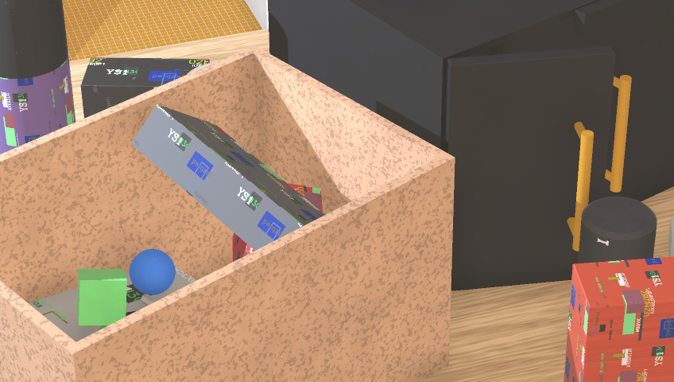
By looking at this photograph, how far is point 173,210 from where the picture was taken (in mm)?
1598

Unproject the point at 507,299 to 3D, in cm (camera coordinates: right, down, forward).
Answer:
(16.0, 10.2, 163.3)

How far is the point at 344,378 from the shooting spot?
1.455m

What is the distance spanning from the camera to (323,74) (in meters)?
1.693

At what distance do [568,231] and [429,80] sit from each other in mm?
206

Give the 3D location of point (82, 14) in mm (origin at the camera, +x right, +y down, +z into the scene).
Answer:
(-551, -380, 3749)

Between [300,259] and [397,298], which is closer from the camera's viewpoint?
[300,259]

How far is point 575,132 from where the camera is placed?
156.0 cm

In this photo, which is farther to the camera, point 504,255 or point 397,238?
point 504,255

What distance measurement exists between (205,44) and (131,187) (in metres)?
0.534

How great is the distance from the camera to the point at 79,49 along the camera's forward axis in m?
3.619

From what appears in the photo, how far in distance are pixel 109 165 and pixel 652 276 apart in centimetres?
48.9

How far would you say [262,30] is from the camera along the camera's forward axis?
6.828ft

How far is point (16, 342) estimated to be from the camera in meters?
1.294

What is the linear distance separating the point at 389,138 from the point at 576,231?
21.9 cm

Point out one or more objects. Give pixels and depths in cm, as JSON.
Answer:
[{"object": "box", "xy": [223, 177], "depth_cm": 142.9}, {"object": "cube", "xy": [101, 296], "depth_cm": 143.2}]

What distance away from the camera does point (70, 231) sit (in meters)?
1.521
